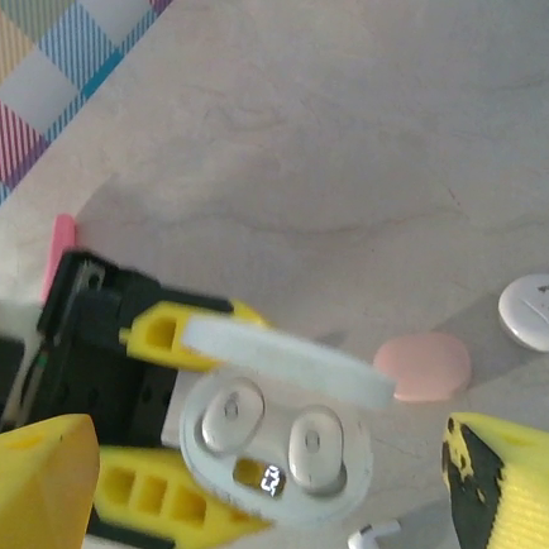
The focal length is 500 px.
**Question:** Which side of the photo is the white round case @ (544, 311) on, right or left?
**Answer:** right

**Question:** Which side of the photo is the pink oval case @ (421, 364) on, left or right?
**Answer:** right

